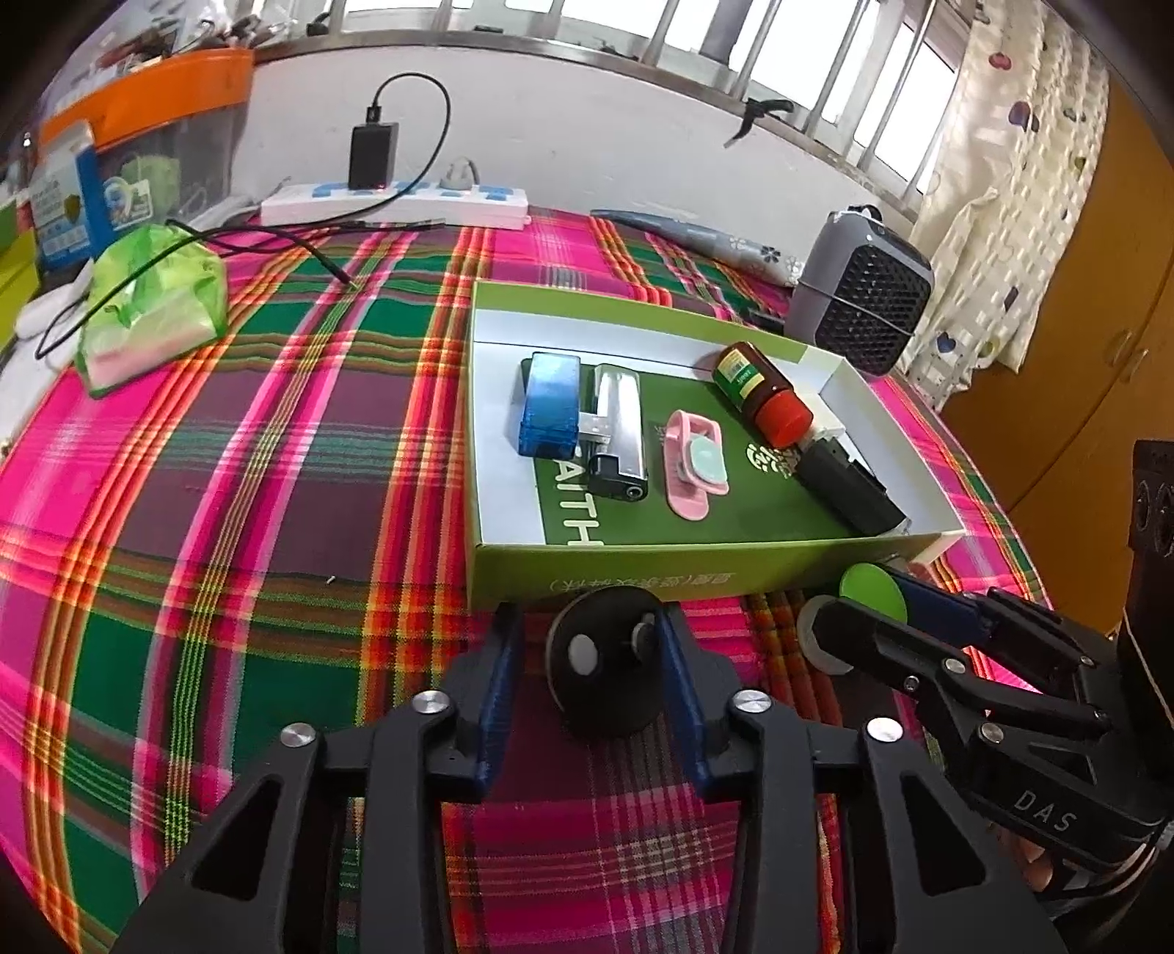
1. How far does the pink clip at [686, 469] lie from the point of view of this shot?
16.2 centimetres.
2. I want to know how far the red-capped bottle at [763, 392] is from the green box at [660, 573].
12.9 centimetres.
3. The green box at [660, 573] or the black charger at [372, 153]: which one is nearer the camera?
The green box.
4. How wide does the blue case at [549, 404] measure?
2.2 centimetres.
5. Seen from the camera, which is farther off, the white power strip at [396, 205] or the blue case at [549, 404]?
The white power strip.
